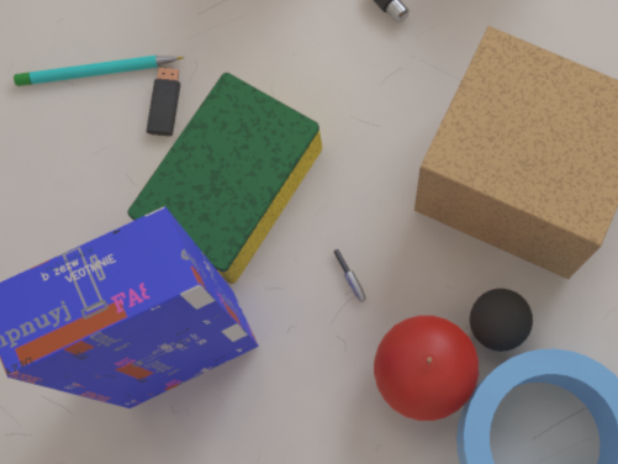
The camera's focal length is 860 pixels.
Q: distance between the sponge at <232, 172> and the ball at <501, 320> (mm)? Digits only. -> 192
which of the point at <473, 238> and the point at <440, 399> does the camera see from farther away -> point at <473, 238>
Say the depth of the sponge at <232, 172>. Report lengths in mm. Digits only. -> 550
